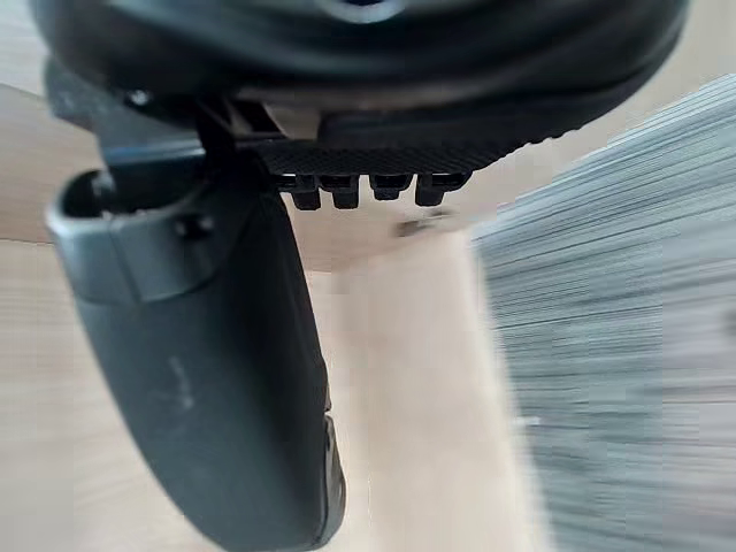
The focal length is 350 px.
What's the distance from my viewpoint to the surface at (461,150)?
7.7 cm
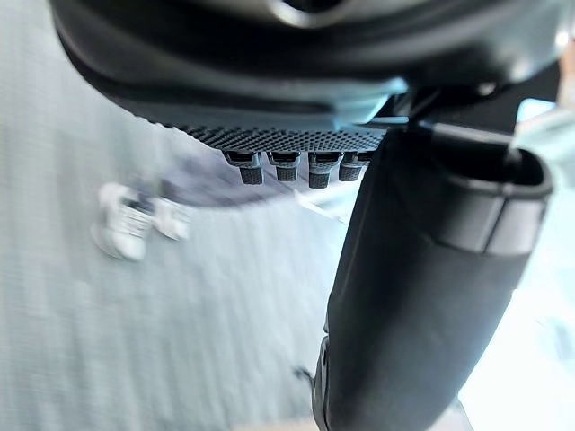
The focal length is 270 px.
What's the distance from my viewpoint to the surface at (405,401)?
6.2 cm
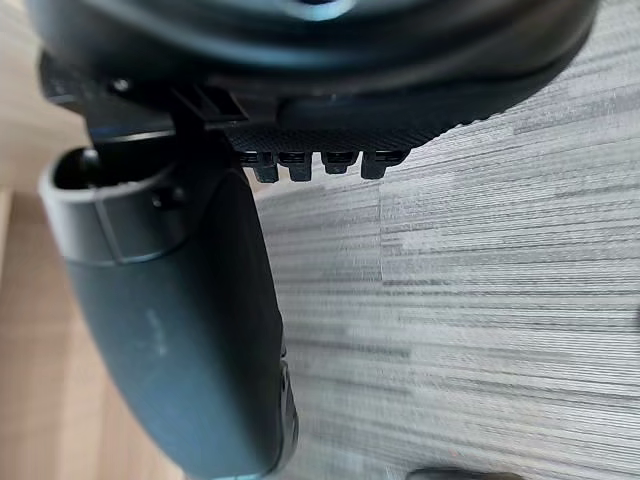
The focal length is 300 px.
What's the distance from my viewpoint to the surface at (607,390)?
44.1 cm
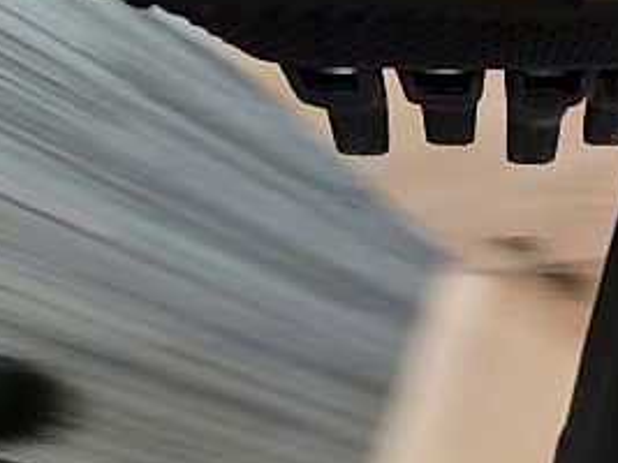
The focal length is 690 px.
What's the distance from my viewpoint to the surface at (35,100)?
62.6 cm
